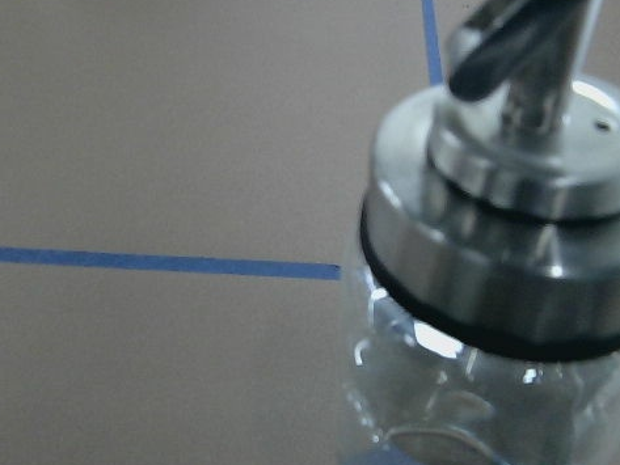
[request] between pixel (327, 55) and pixel (112, 277) which is further from camera
[reply] pixel (327, 55)
[request] What's the depth of pixel (274, 237) in this frame?
[reply] 31.8 centimetres
[request] Q: distance between pixel (112, 277) and pixel (98, 167)?
[reply] 9.1 centimetres
[request] Tell me the distance from the viewpoint to pixel (98, 167).
[reply] 36.1 centimetres
[request] Can you estimate how far pixel (273, 332) is from pixel (327, 55)?
[reply] 26.4 centimetres
[request] Find the depth of pixel (403, 358).
[reply] 10.1 centimetres
[request] Which is farther out, pixel (273, 332) or pixel (97, 442)?
[reply] pixel (273, 332)
[request] Can you measure pixel (403, 358) to pixel (97, 442)?
[reply] 17.6 centimetres
